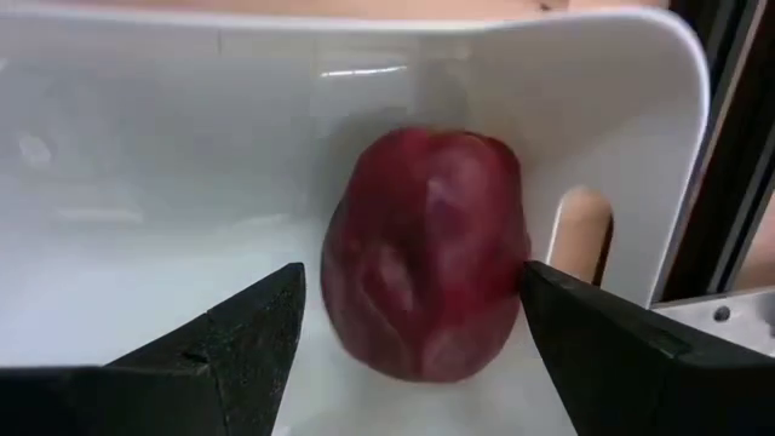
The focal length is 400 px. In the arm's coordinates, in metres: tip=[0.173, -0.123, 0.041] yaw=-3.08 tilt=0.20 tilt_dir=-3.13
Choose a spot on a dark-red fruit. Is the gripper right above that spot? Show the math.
Dark-red fruit: pixel (423, 273)
Spot straight below the gripper: (423, 283)
Error right in the picture ≈ -0.001 m
Error up in the picture ≈ 0.004 m
Picture right, in the arm's axes = (cos(yaw), sin(yaw)) = (cos(-3.08), sin(-3.08)) = (-0.998, -0.062)
Picture up, in the arm's axes = (-sin(yaw), cos(yaw)) = (0.062, -0.998)
Move = error right × picture right + error up × picture up = -0.001 × (-0.998, -0.062) + 0.004 × (0.062, -0.998) = (0.001, -0.004) m
New position = tip + move = (0.173, -0.123) + (0.001, -0.004) = (0.174, -0.127) m
Length of the move = √(0.001² + (-0.004)²) = 0.004 m
Lined up (within 0.02 m)? 0.004 < 0.02, so yes
